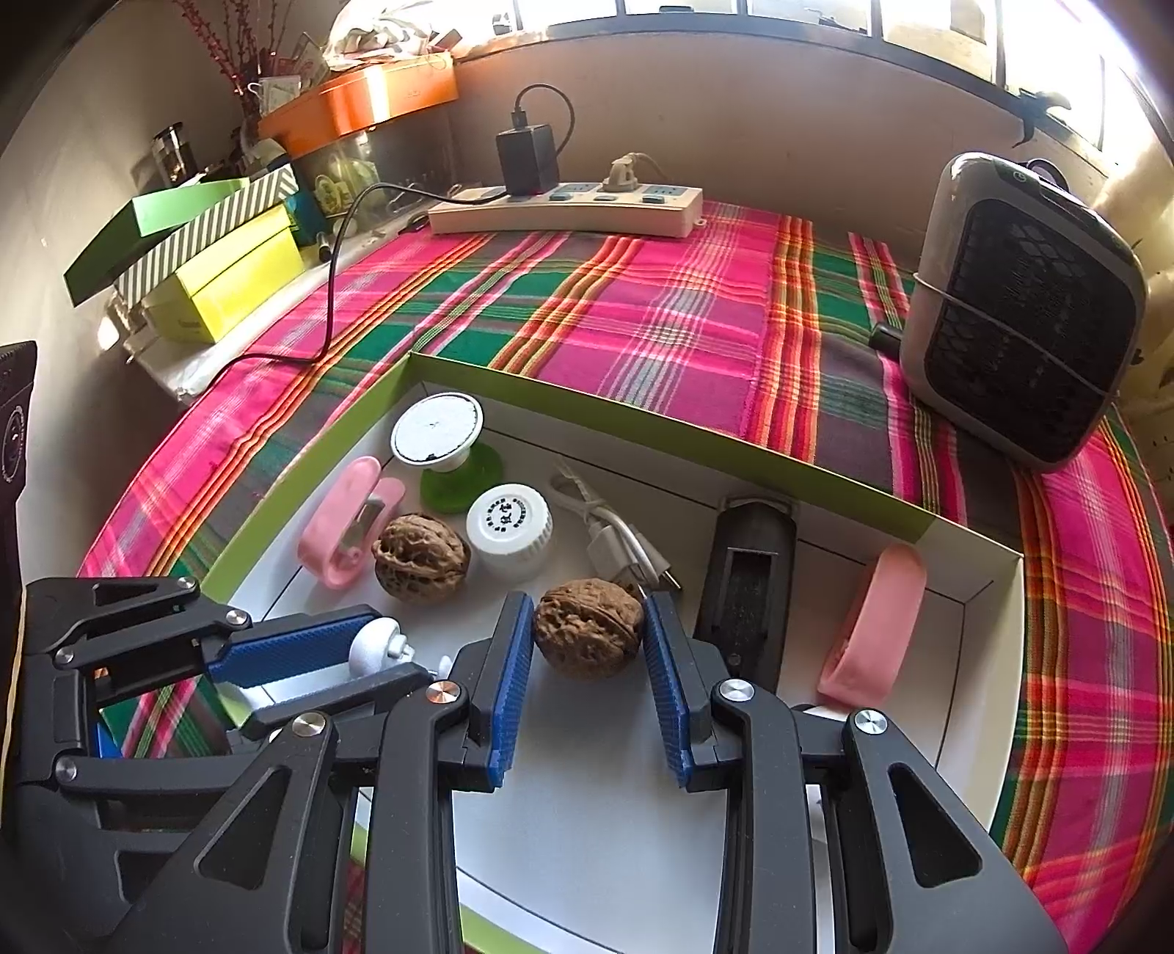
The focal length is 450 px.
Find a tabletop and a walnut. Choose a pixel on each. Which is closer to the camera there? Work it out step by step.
Tabletop: at (659, 317), depth: about 23.1 cm
Walnut: at (587, 626), depth: about 10.9 cm
Compare the depths: 10.9 < 23.1
Closer to the camera: walnut
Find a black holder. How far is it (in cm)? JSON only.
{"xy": [748, 579], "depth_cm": 11.4}
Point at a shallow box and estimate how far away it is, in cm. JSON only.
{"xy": [659, 428], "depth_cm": 13.8}
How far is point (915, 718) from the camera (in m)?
0.098
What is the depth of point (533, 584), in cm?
14.4
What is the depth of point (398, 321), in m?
0.269
